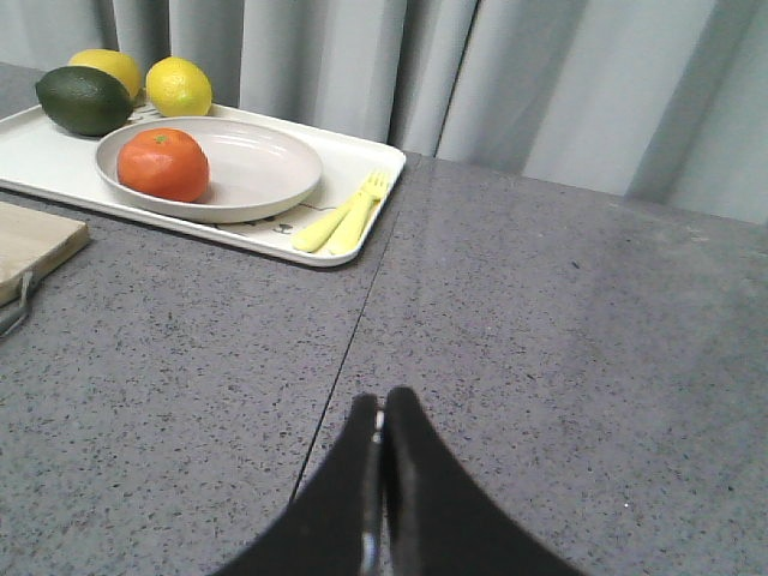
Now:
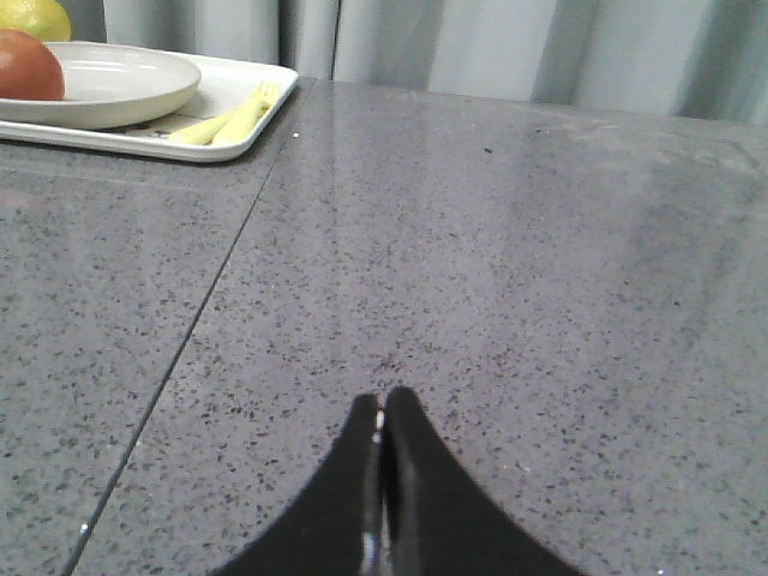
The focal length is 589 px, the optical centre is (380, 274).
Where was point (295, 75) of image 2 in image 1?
[404, 157]
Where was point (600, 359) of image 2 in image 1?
[647, 546]
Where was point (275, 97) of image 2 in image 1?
[384, 189]
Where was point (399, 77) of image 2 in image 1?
[499, 157]
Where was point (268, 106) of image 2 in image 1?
[377, 201]
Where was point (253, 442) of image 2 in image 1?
out of view
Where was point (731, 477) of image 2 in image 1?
out of view
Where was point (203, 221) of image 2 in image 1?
[315, 339]
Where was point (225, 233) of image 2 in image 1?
[332, 356]
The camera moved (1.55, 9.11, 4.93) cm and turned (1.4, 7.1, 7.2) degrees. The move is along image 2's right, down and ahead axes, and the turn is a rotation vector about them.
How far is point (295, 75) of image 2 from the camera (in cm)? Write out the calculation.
Same point in image 1: (404, 157)
Lens distortion: small
Corrected for the turn = (404, 157) rotated by (-1.4, -7.1, -7.2) degrees = (317, 174)
Disparity in y = 174 - 75 = 99 px
Pixels from centre = 174 - 274 = -100 px
Depth = (focal length * move down - pixels from centre * move ahead) / disparity = (589 * 9.11 - (-100) * 4.93) / 99 = (5365.79 - (-493)) / 99 = 5858.79 / 99 = 59.2 cm
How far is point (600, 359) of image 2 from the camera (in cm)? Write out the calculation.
Same point in image 1: (647, 546)
Lens distortion: small
Corrected for the turn = (647, 546) rotated by (-1.4, -7.1, -7.2) degrees = (597, 520)
Disparity in y = 520 - 359 = 161 px
Pixels from centre = 520 - 274 = 246 px
Depth = (focal length * move down - pixels from centre * move ahead) / disparity = (589 * 9.11 - 246 * 4.93) / 161 = (5365.79 - 1212.78) / 161 = 4153.01 / 161 = 25.8 cm
